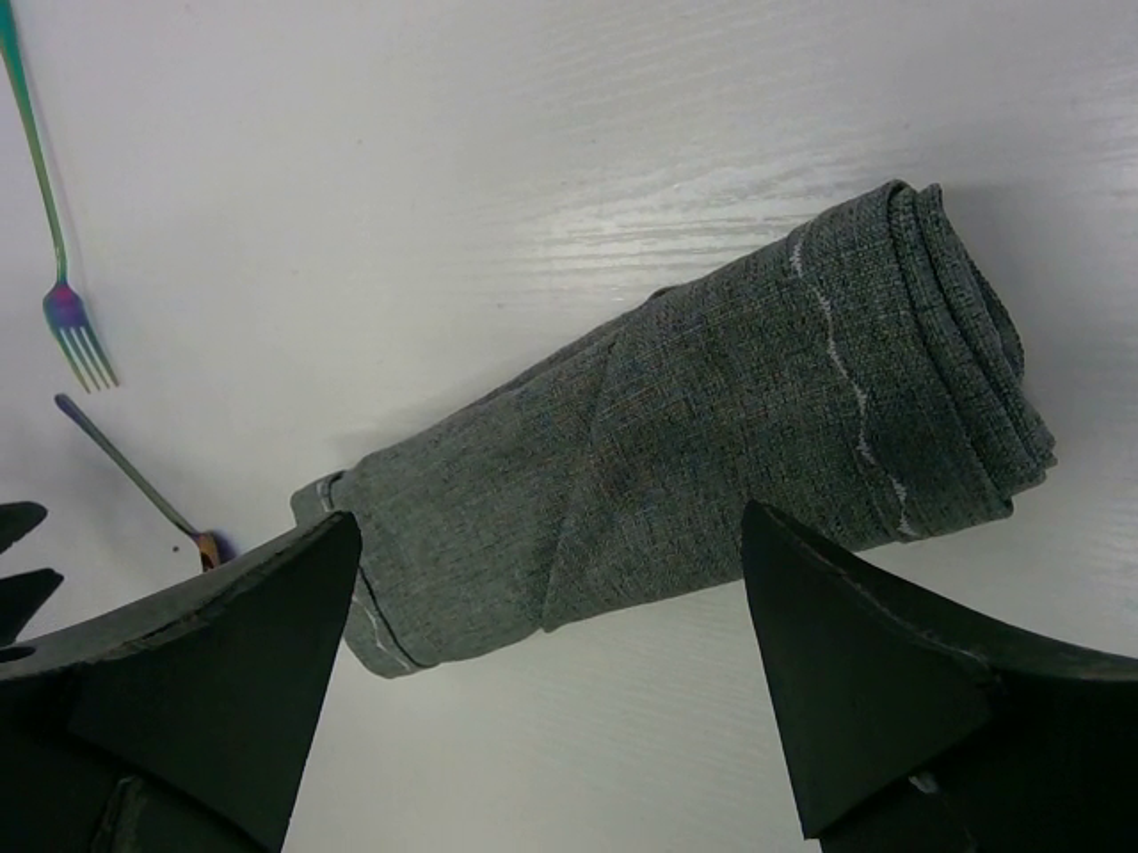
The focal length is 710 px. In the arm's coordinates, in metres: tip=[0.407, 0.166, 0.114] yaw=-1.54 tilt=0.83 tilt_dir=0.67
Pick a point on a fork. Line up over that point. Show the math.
Fork: at (64, 311)
Where the gripper would land: (666, 459)
Error right in the image ≈ -0.379 m
Error up in the image ≈ 0.031 m
Image right, in the arm's axes = (cos(yaw), sin(yaw)) = (cos(-1.54), sin(-1.54)) = (0.031, -1.000)
Image up, in the arm's axes = (-sin(yaw), cos(yaw)) = (1.000, 0.031)
Move = error right × image right + error up × image up = -0.379 × (0.031, -1.000) + 0.031 × (1.000, 0.031) = (0.019, 0.380) m
New position = tip + move = (0.407, 0.166) + (0.019, 0.380) = (0.426, 0.546) m
Length of the move = √(0.019² + 0.380²) = 0.380 m
Lined up already (within 0.02 m)? 0.380 ≥ 0.02, so no
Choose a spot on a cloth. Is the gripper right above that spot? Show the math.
Cloth: at (831, 377)
Where the gripper would land: (666, 459)
Error right in the image ≈ 0.043 m
Error up in the image ≈ 0.027 m
Image right, in the arm's axes = (cos(yaw), sin(yaw)) = (cos(-1.54), sin(-1.54)) = (0.031, -1.000)
Image up, in the arm's axes = (-sin(yaw), cos(yaw)) = (1.000, 0.031)
Move = error right × image right + error up × image up = 0.043 × (0.031, -1.000) + 0.027 × (1.000, 0.031) = (0.028, -0.042) m
New position = tip + move = (0.407, 0.166) + (0.028, -0.042) = (0.435, 0.124) m
Length of the move = √(0.028² + (-0.042)²) = 0.050 m
Lined up (within 0.02 m)? 0.050 ≥ 0.02, so no
